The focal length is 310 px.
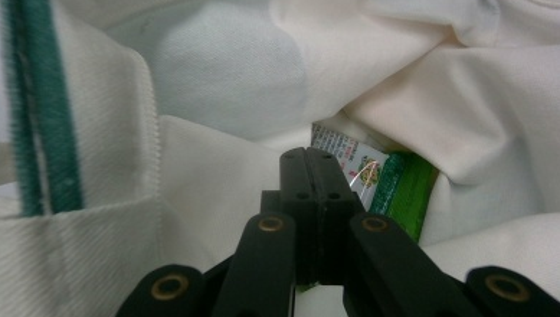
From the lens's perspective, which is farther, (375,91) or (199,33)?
(375,91)

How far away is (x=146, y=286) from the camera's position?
0.06 m

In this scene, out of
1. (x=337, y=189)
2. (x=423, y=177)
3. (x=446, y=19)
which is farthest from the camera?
(x=423, y=177)

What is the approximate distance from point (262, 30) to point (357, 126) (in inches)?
4.57

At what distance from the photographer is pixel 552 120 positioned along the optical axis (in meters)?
0.17

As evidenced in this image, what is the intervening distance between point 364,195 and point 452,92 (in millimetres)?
89

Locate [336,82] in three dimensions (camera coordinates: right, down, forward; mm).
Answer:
(30, -41, 169)

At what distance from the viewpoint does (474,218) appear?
198 millimetres

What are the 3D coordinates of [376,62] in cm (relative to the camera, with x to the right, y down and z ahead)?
(5.4, -5.4, 17.6)

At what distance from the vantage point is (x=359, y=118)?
0.23 meters

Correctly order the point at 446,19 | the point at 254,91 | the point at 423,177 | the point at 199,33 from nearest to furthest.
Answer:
the point at 199,33 < the point at 254,91 < the point at 446,19 < the point at 423,177

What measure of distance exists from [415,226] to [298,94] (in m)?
0.11

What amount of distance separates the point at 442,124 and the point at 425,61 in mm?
44

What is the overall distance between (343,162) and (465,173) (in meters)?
0.07

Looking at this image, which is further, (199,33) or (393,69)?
(393,69)

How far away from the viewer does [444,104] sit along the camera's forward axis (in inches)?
8.24

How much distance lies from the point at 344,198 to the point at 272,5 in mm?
107

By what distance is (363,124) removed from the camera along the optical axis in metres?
0.23

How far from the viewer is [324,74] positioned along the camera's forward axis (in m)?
0.16

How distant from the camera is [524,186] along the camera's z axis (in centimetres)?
18.7

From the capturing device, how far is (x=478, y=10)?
183 millimetres

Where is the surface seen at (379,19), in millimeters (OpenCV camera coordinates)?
(57, -80, 179)

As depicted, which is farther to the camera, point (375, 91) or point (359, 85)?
point (375, 91)
